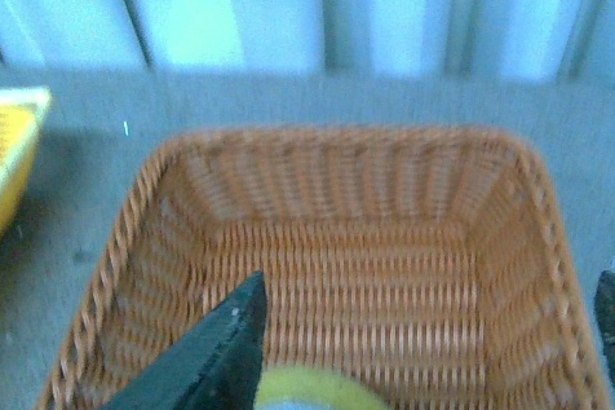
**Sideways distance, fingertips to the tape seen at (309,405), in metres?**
Should be 0.043 m left.

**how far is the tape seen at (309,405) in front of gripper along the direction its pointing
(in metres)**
0.084 m along the approach axis.

